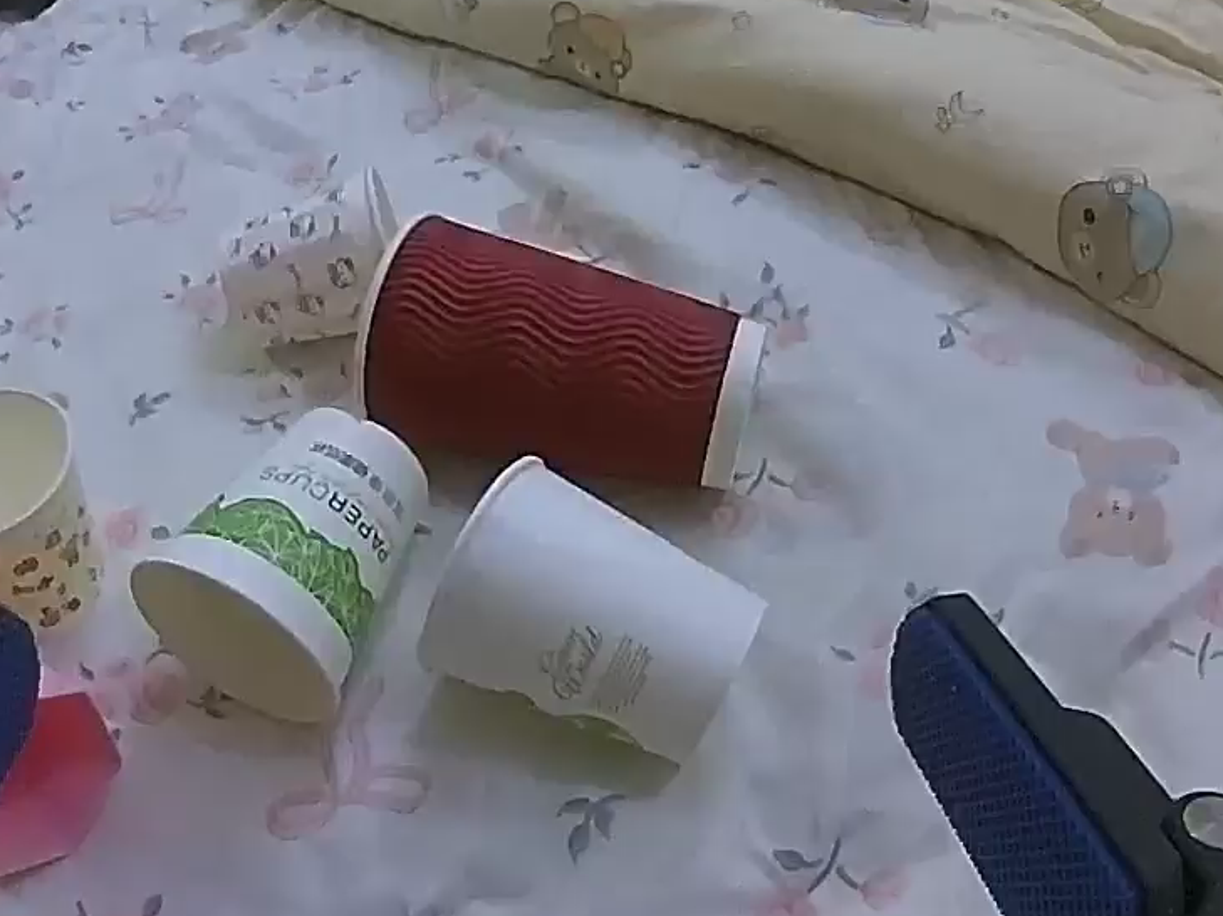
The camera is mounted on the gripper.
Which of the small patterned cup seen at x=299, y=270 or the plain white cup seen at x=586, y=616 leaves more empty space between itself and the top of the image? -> the plain white cup
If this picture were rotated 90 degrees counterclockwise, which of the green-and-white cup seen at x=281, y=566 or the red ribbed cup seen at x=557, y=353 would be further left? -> the red ribbed cup
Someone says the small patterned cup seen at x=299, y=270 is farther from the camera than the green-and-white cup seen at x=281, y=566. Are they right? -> yes
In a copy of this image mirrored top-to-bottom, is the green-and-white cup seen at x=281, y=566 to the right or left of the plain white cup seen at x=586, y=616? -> left
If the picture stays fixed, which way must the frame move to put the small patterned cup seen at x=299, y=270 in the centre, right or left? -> left
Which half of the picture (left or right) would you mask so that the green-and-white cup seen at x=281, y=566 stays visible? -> right
